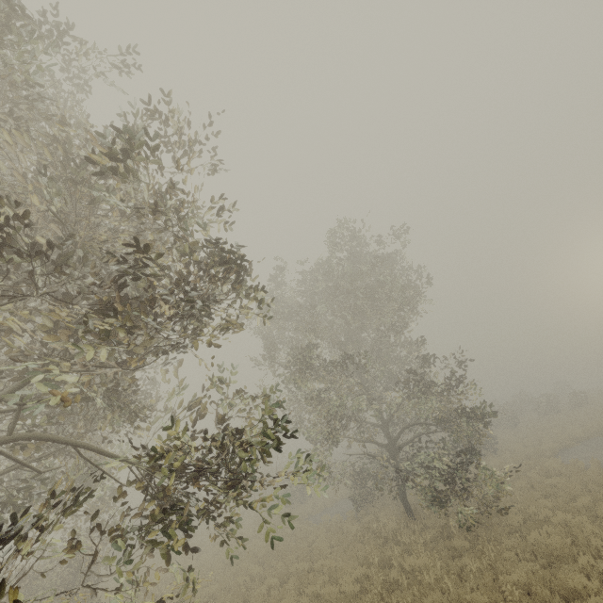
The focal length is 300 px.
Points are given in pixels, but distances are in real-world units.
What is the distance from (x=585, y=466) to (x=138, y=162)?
2400cm

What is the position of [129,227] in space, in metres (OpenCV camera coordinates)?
(-4.76, -2.05, 8.34)

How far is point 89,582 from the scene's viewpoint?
43.3ft

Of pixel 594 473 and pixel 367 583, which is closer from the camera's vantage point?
pixel 367 583

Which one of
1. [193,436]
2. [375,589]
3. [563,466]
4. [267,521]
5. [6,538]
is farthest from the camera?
[563,466]

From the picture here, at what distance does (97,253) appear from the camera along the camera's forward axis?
448 centimetres

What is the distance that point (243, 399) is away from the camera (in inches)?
287

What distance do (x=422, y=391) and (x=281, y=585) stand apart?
10.3m

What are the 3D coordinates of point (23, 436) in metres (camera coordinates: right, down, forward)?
(-4.61, 2.24, 4.99)

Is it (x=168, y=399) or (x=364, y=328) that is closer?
(x=168, y=399)

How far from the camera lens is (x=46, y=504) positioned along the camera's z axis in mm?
3646

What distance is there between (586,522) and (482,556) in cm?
396

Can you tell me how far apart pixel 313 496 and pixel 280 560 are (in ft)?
44.0

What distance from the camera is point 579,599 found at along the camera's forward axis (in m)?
7.23

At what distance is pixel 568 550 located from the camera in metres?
8.73

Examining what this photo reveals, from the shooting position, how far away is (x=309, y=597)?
423 inches

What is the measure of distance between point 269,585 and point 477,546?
836 cm

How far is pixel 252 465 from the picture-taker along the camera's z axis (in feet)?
15.9

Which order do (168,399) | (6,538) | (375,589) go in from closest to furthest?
(6,538) → (168,399) → (375,589)

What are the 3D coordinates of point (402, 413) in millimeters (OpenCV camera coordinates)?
(6399, 7053, 19047)

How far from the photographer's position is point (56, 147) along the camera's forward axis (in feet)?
17.7
